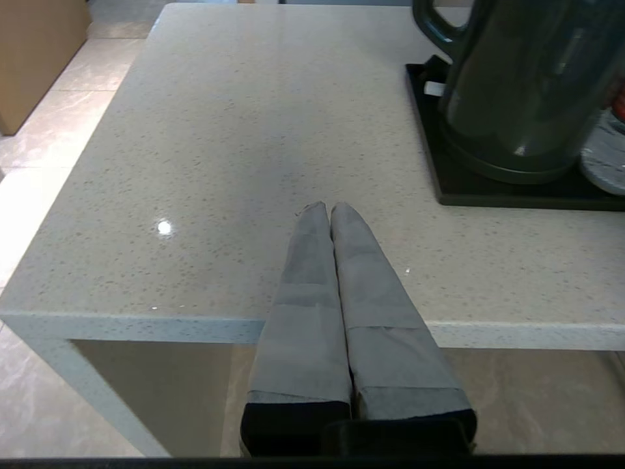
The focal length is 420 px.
Camera distance of pixel (60, 354) (inches)? Answer: 14.0
Does the camera see pixel (25, 107) at a greater distance than the tray near (527, 193)? Answer: yes
the depth at pixel (547, 243) (inches)? Answer: 14.7
How much extra depth does pixel (368, 38) have over pixel (506, 215) (inches)? Answer: 9.0
Say the depth of pixel (103, 175). Report lengths in inches. Answer: 16.1
How far back from the lens is pixel (174, 202) (inches)? Answer: 15.3
What's the straight distance from pixel (368, 38) over to pixel (25, 107) (inches)? Answer: 71.2
